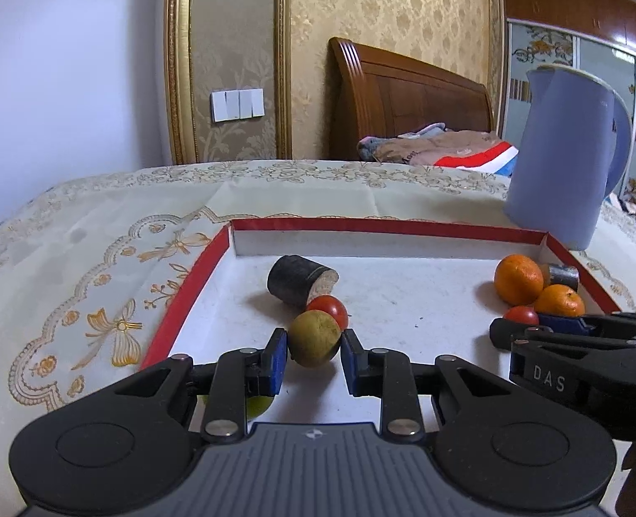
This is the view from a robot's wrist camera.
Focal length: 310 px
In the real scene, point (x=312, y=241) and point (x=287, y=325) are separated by 8.6 centimeters, point to point.
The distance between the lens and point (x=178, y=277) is 23.7 centimeters.
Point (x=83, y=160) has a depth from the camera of 62.6 centimeters.
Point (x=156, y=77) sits 65.8 centimeters from the camera.
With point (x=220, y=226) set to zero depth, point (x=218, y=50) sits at 37.5 centimeters.
